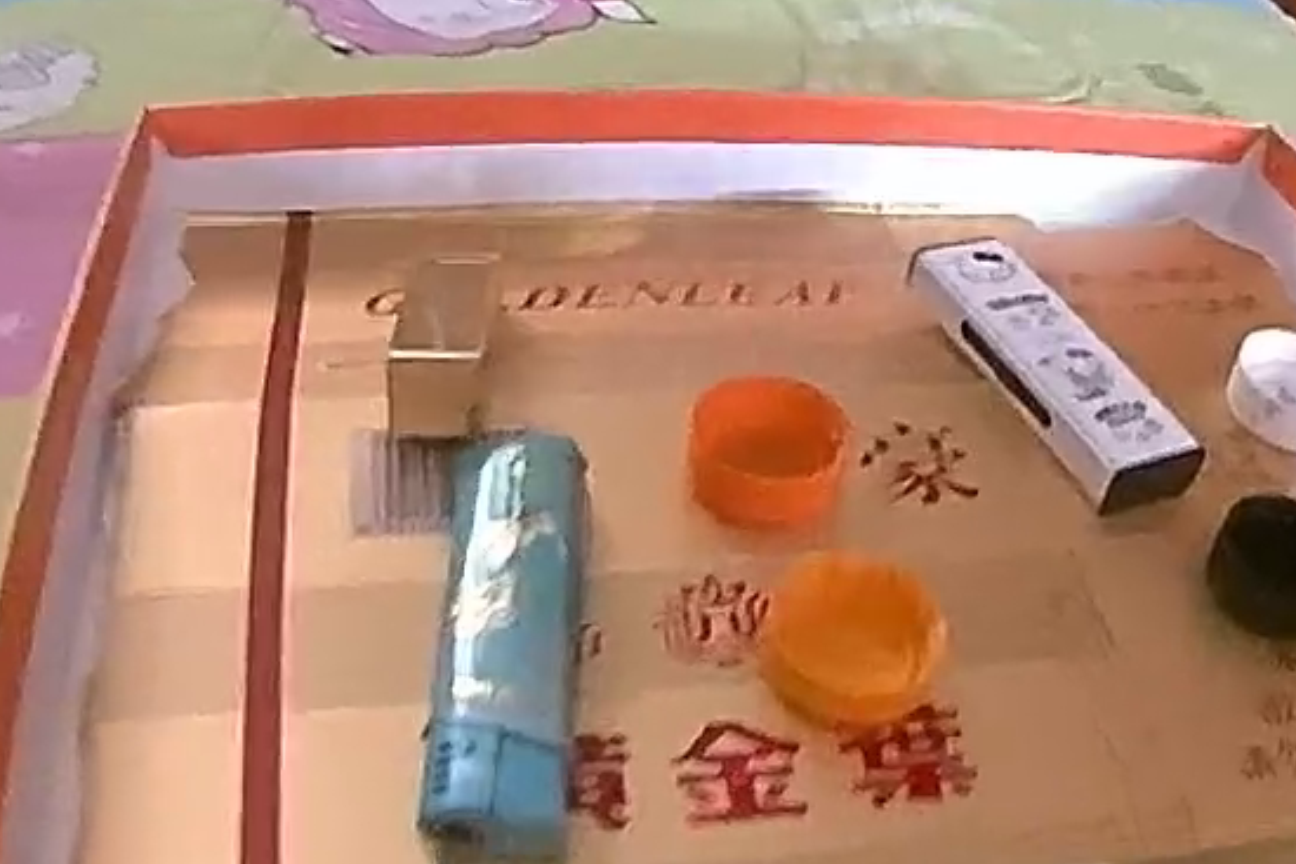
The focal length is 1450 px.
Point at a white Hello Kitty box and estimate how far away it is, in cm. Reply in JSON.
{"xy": [1056, 373], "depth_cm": 29.2}
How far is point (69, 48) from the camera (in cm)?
41.4
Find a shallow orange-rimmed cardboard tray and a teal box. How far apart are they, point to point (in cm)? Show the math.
Shallow orange-rimmed cardboard tray: at (38, 537), depth ≈ 21.3 cm
Teal box: at (510, 636), depth ≈ 22.4 cm
Gap in the image plane ≈ 7.9 cm
Depth gap = 22.4 − 21.3 = 1.1 cm
Straight-line distance = √(gap in the image plane² + depth gap²) = √(7.9² + 1.1²) = 8.0 cm
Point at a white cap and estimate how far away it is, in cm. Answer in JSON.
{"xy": [1292, 384], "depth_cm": 30.6}
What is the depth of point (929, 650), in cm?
23.9
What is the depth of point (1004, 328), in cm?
30.2
